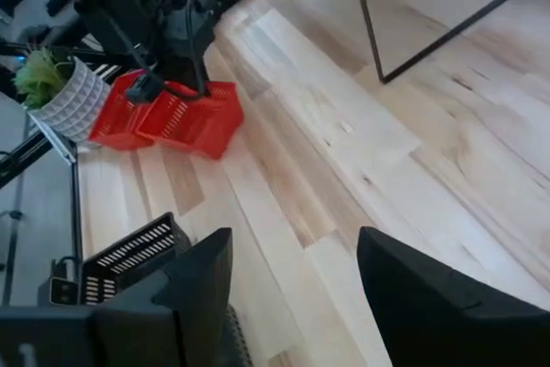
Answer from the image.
> What's the distance between the gripper's fingertips and the black basket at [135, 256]?
A. 21.2 centimeters
B. 39.5 centimeters
B
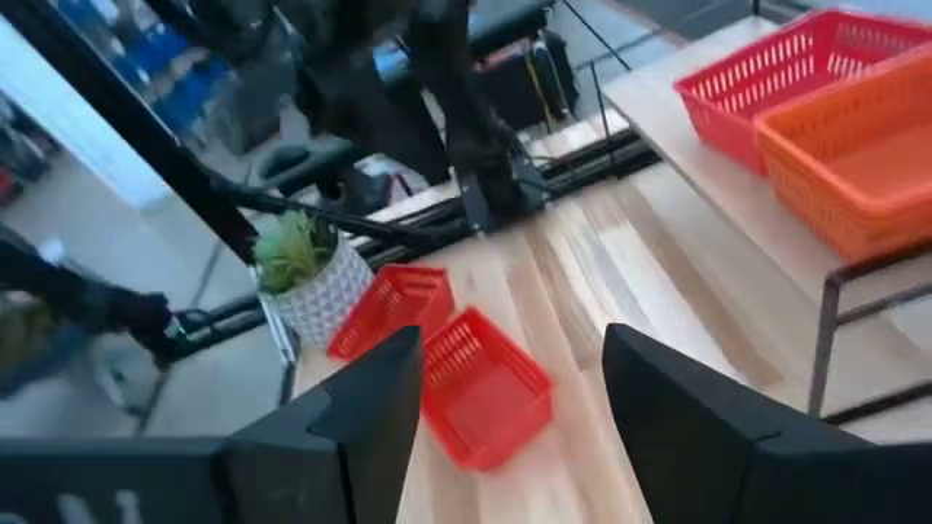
> What's the distance between the gripper's fingertips and the orange basket at [846, 139]?
A. 126.0 centimeters
B. 67.0 centimeters
C. 35.7 centimeters
C
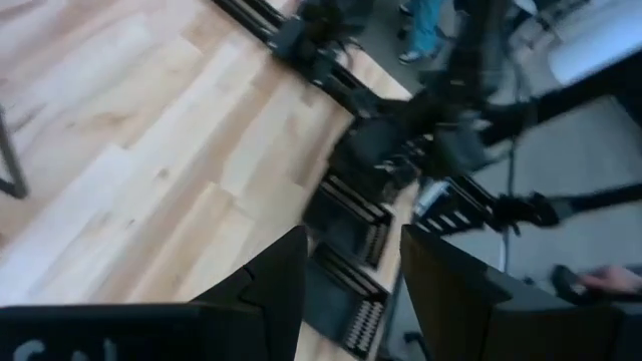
> What's the distance between the gripper's fingertips and the black basket at [346, 299]?
A. 13.9 centimeters
B. 24.9 centimeters
C. 44.5 centimeters
C
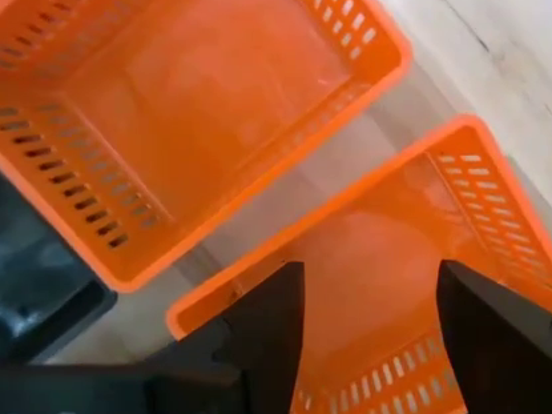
> What's the distance between the gripper's fingertips and the black basket at [3, 296]?
A. 22.9 centimeters
B. 74.4 centimeters
C. 41.2 centimeters
D. 12.7 centimeters
A
